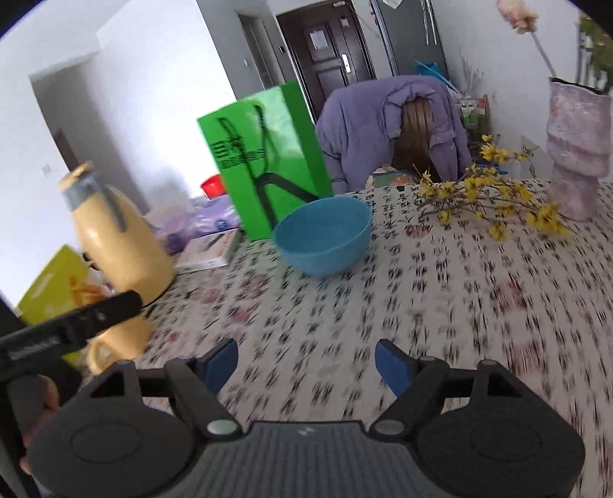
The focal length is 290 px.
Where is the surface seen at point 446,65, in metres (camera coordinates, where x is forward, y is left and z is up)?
(1.914, -1.332, 2.023)

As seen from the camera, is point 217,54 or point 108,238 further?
point 217,54

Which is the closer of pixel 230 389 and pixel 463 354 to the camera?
pixel 463 354

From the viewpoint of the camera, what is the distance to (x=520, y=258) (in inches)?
12.92

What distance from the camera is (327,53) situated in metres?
3.471

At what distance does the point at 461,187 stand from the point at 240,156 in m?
0.384

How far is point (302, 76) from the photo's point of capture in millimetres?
3807

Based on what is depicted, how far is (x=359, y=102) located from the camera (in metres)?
0.912

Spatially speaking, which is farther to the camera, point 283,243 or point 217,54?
point 217,54

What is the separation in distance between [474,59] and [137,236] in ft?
7.201

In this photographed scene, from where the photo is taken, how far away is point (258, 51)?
277.2 cm

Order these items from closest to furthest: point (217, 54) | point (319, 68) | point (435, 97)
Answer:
point (435, 97) → point (217, 54) → point (319, 68)

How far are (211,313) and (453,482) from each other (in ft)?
1.481

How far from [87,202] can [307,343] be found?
462 mm

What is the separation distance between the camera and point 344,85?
12.467 feet

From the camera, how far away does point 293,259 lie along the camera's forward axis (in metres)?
0.380

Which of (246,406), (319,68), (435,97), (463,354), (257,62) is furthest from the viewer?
(319,68)

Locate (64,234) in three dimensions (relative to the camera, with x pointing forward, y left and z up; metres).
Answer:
(1.935, 2.288, 0.402)

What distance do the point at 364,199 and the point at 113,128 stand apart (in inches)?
143.01

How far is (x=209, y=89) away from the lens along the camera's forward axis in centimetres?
219.1

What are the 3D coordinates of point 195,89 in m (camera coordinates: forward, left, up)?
(2.193, 1.102, 1.833)

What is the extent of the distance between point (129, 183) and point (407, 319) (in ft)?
13.044

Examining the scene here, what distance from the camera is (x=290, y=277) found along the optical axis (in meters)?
0.454
